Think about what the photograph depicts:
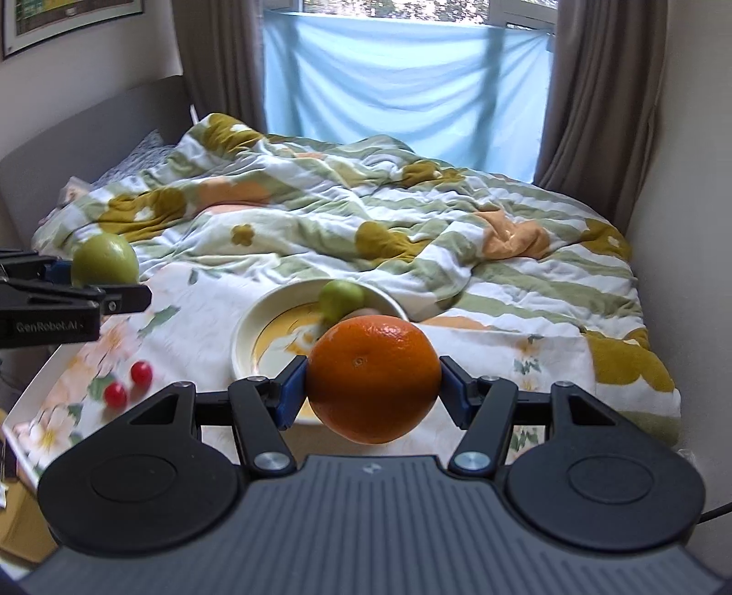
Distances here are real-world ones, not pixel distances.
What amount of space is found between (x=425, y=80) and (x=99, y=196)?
51.39 inches

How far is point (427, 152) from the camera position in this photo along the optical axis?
4.655ft

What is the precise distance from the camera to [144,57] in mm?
1061

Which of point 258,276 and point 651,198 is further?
point 651,198

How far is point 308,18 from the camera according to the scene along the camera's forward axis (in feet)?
3.819

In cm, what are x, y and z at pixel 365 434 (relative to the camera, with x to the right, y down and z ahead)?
(-0.2, 5.4, 11.3)

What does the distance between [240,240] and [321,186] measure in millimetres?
300

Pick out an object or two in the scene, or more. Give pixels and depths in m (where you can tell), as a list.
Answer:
- apple (105,265)
- small green fruit (341,297): 0.375 m
- flowered cloth (183,293): 0.439 m
- bowl (247,334): 0.364 m

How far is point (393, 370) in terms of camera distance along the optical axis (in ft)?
0.360

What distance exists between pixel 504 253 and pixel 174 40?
5.842 ft

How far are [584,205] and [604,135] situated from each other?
0.290 m

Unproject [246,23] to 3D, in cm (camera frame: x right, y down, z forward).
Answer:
(-51.9, -108.2, 105.6)

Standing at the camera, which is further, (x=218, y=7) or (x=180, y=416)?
(x=218, y=7)

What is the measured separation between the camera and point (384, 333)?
0.385 feet

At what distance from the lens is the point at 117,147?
3.448ft

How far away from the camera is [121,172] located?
1.018 metres

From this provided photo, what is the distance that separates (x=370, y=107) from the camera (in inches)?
54.21

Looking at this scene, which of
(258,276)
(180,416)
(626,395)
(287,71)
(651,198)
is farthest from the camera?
(287,71)
